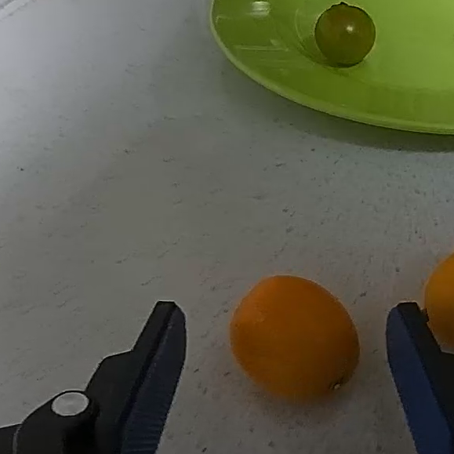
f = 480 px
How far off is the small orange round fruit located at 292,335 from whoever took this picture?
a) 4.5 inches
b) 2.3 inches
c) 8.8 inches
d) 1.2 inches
a)
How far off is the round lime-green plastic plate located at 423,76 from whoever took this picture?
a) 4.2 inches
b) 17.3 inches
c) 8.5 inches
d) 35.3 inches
c)
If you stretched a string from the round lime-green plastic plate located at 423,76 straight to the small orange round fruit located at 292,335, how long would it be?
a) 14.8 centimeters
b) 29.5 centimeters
a)
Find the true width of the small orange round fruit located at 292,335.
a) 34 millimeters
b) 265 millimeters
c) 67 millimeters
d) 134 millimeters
a)
